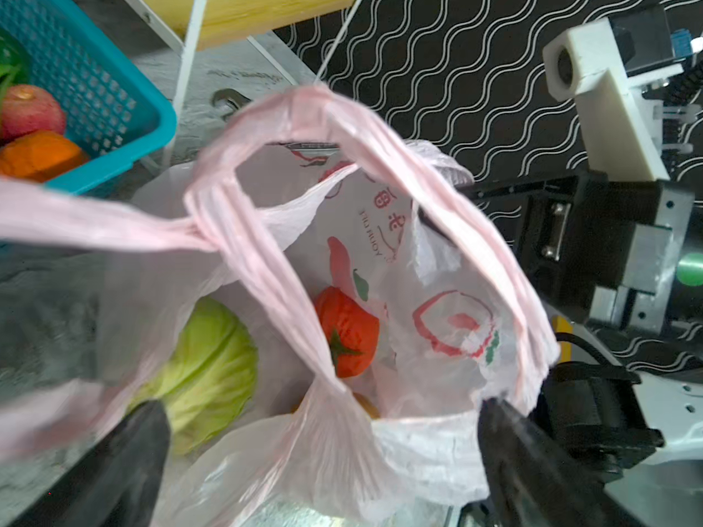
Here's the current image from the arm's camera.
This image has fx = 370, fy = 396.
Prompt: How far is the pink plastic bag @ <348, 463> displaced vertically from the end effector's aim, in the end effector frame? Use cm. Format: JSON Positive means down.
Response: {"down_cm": 9.6}

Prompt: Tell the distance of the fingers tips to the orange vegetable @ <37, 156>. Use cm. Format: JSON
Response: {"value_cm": 29.8}

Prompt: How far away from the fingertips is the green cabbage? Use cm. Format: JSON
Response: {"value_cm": 19.2}

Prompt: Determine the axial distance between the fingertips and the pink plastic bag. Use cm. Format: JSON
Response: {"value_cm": 4.8}

